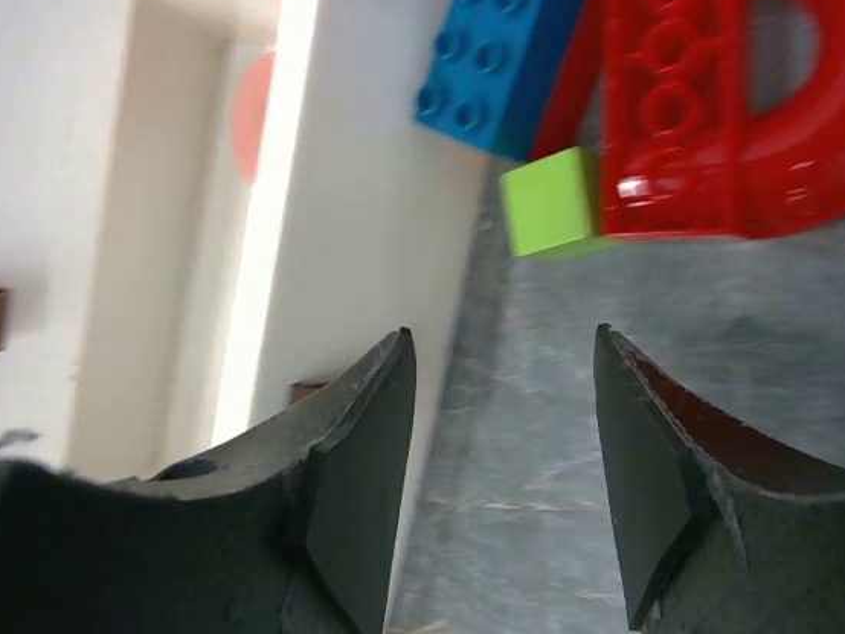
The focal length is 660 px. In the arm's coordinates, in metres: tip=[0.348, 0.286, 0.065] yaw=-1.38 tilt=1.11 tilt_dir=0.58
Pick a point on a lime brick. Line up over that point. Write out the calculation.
Lime brick: pixel (552, 185)
Where the gripper would land: (618, 340)
Offset right in the picture ≈ -0.005 m
Offset up in the picture ≈ 0.043 m
Picture right, in the arm's axes = (cos(yaw), sin(yaw)) = (cos(-1.38), sin(-1.38)) = (0.190, -0.982)
Picture up, in the arm's axes = (-sin(yaw), cos(yaw)) = (0.982, 0.190)
Move = offset right * picture right + offset up * picture up = -0.005 * (0.190, -0.982) + 0.043 * (0.982, 0.190) = (0.041, 0.013) m
Target = tip + move = (0.348, 0.286) + (0.041, 0.013) = (0.389, 0.299) m
Distance to move = sqrt(0.041^2 + 0.013^2) = 0.043 m
Lined up before the move (within 0.02 m)? 0.043 >= 0.02, so no
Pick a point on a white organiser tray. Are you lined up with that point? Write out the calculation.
White organiser tray: pixel (206, 287)
Where the gripper would land: (618, 340)
Offset right in the picture ≈ -0.172 m
Offset up in the picture ≈ 0.020 m
Picture right, in the arm's axes = (cos(yaw), sin(yaw)) = (cos(-1.38), sin(-1.38)) = (0.190, -0.982)
Picture up, in the arm's axes = (-sin(yaw), cos(yaw)) = (0.982, 0.190)
Move = offset right * picture right + offset up * picture up = -0.172 * (0.190, -0.982) + 0.020 * (0.982, 0.190) = (-0.013, 0.173) m
Target = tip + move = (0.348, 0.286) + (-0.013, 0.173) = (0.335, 0.459) m
Distance to move = sqrt((-0.013)^2 + 0.173^2) = 0.173 m
Lined up (within 0.02 m)? 0.173 >= 0.02, so no
